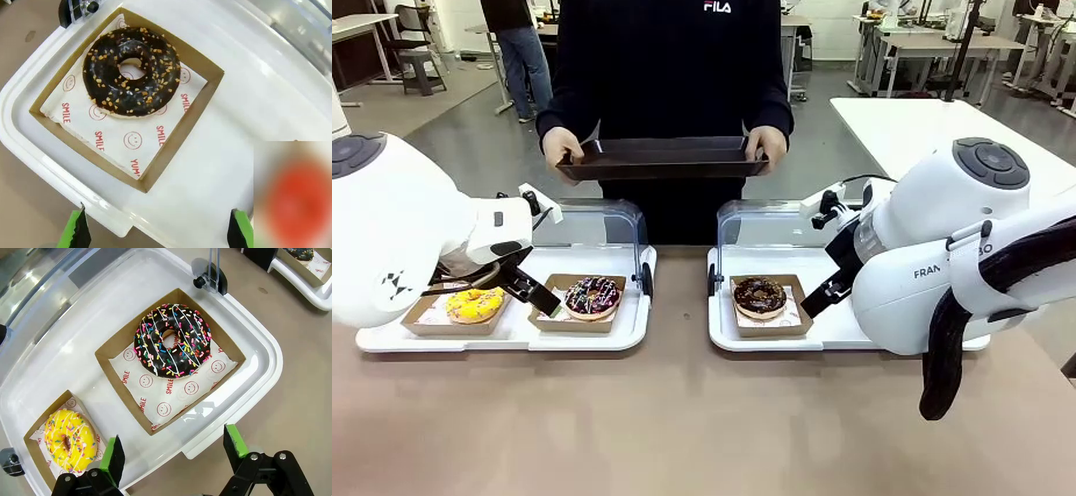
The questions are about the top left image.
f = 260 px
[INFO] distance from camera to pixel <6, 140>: 8.1 inches
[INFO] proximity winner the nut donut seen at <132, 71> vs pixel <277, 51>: The nut donut seen at <132, 71>
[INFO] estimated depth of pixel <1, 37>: 10.0 inches
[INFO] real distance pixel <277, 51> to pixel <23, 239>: 14.4 inches
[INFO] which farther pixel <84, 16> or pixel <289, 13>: Pixel <289, 13>
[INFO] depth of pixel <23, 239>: 8.3 inches
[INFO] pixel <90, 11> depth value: 9.1 inches
